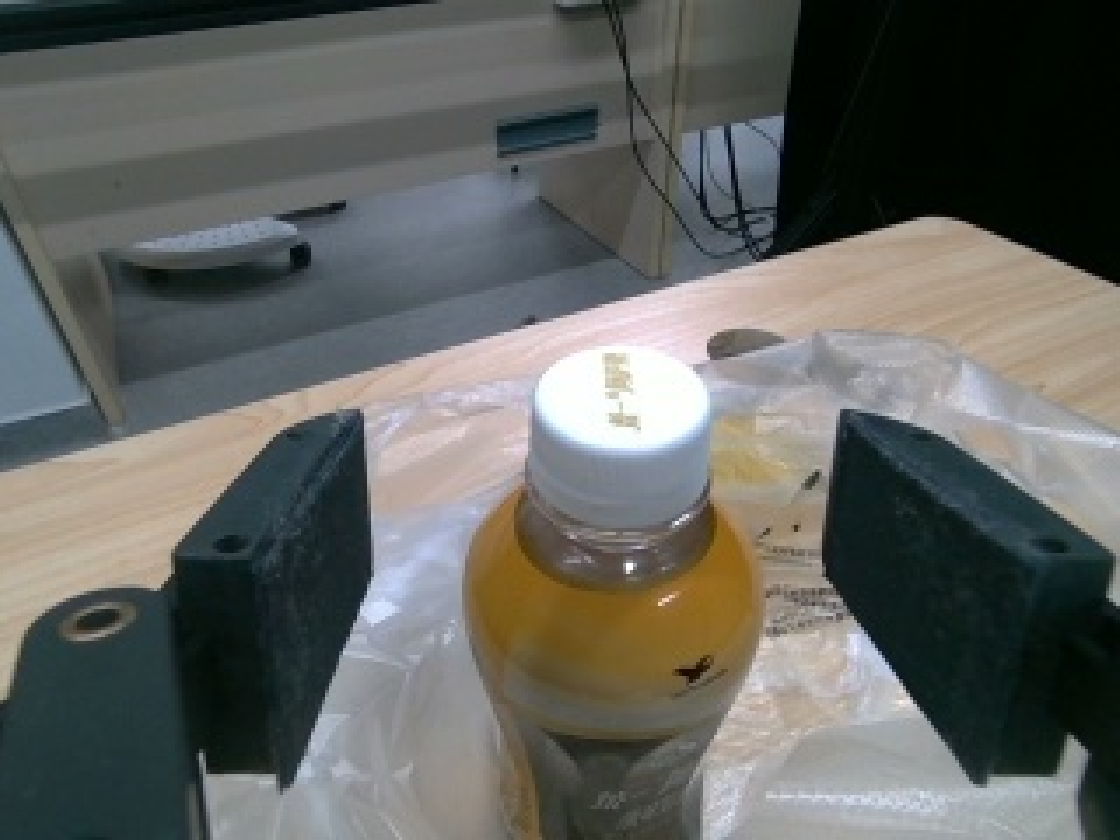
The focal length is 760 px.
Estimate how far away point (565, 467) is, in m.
0.120
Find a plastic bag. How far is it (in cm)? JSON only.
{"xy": [824, 792], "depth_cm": 13.6}
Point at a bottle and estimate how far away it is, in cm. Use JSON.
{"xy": [614, 579], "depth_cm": 12.9}
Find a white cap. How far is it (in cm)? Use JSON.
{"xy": [617, 442], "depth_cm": 11.6}
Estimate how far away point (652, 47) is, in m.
1.444
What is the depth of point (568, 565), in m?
0.131
